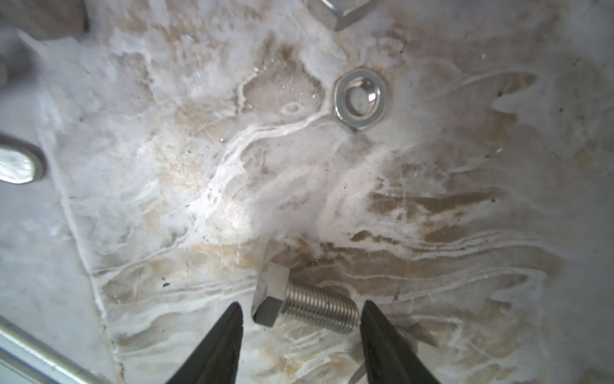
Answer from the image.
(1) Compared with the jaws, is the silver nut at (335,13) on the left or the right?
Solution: right
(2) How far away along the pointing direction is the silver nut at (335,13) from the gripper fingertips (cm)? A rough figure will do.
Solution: 4
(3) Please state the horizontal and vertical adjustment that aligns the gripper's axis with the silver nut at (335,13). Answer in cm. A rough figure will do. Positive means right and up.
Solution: (1, 11)
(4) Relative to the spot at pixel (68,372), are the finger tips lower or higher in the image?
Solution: higher
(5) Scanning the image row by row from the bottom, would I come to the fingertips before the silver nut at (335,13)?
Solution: yes
